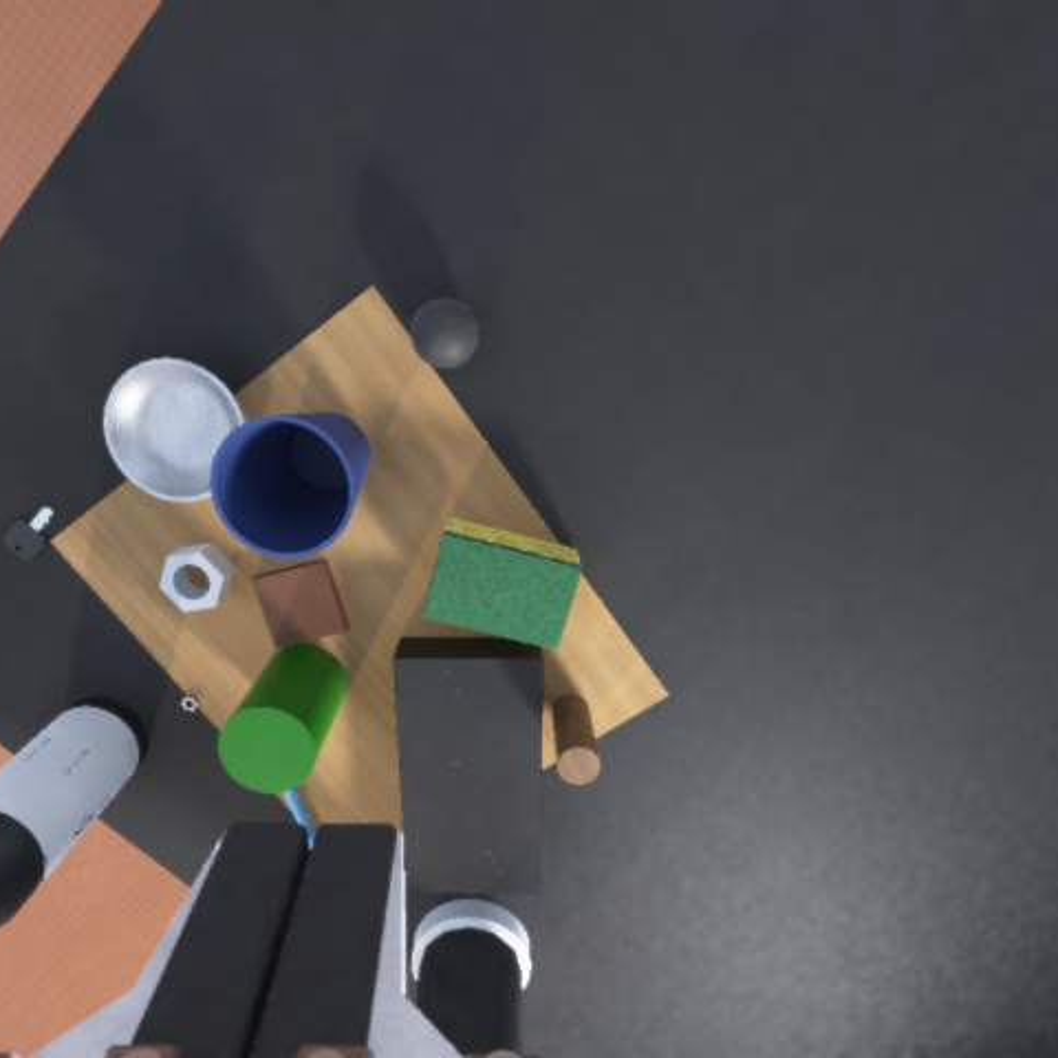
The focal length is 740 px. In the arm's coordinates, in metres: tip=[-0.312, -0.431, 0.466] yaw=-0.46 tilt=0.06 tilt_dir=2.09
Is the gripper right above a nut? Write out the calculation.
Nut: at (186, 587)
Where the gripper would land: (471, 432)
Gap right in the image ≈ -0.191 m
Gap up in the image ≈ -0.106 m
Image right, in the arm's axes = (cos(yaw), sin(yaw)) = (cos(-0.46), sin(-0.46)) = (0.896, -0.444)
Image up, in the arm's axes = (-sin(yaw), cos(yaw)) = (0.444, 0.896)
Move = gap right × image right + gap up × image up = -0.191 × (0.896, -0.444) + (-0.106) × (0.444, 0.896) = (-0.218, -0.010) m
Target = tip + move = (-0.312, -0.431) + (-0.218, -0.010) = (-0.530, -0.441) m
Length of the move = √((-0.218)² + (-0.010)²) = 0.218 m
Lined up (within 0.02 m)? 0.218 ≥ 0.02, so no
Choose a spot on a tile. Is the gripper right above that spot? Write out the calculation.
Tile: at (300, 602)
Where the gripper would land: (471, 432)
Gap right in the image ≈ -0.114 m
Gap up in the image ≈ -0.115 m
Image right, in the arm's axes = (cos(yaw), sin(yaw)) = (cos(-0.46), sin(-0.46)) = (0.896, -0.444)
Image up, in the arm's axes = (-sin(yaw), cos(yaw)) = (0.444, 0.896)
Move = gap right × image right + gap up × image up = -0.114 × (0.896, -0.444) + (-0.115) × (0.444, 0.896) = (-0.153, -0.052) m
Target = tip + move = (-0.312, -0.431) + (-0.153, -0.052) = (-0.465, -0.483) m
Length of the move = √((-0.153)² + (-0.052)²) = 0.162 m
Lined up (within 0.02 m)? 0.162 ≥ 0.02, so no
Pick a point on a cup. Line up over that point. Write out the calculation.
Cup: at (289, 481)
Where the gripper would land: (471, 432)
Gap right in the image ≈ -0.113 m
Gap up in the image ≈ -0.029 m
Image right, in the arm's axes = (cos(yaw), sin(yaw)) = (cos(-0.46), sin(-0.46)) = (0.896, -0.444)
Image up, in the arm's axes = (-sin(yaw), cos(yaw)) = (0.444, 0.896)
Move = gap right × image right + gap up × image up = -0.113 × (0.896, -0.444) + (-0.029) × (0.444, 0.896) = (-0.114, 0.024) m
Target = tip + move = (-0.312, -0.431) + (-0.114, 0.024) = (-0.426, -0.407) m
Length of the move = √((-0.114)² + 0.024²) = 0.116 m
Lined up before moving (within 0.02 m)? 0.116 ≥ 0.02, so no
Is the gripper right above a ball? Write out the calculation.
Ball: at (444, 333)
Where the gripper would land: (471, 432)
Gap right in the image ≈ -0.014 m
Gap up in the image ≈ 0.061 m
Image right, in the arm's axes = (cos(yaw), sin(yaw)) = (cos(-0.46), sin(-0.46)) = (0.896, -0.444)
Image up, in the arm's axes = (-sin(yaw), cos(yaw)) = (0.444, 0.896)
Move = gap right × image right + gap up × image up = -0.014 × (0.896, -0.444) + 0.061 × (0.444, 0.896) = (0.015, 0.061) m
Target = tip + move = (-0.312, -0.431) + (0.015, 0.061) = (-0.297, -0.370) m
Length of the move = √(0.015² + 0.061²) = 0.063 m
Lined up (within 0.02 m)? 0.063 ≥ 0.02, so no
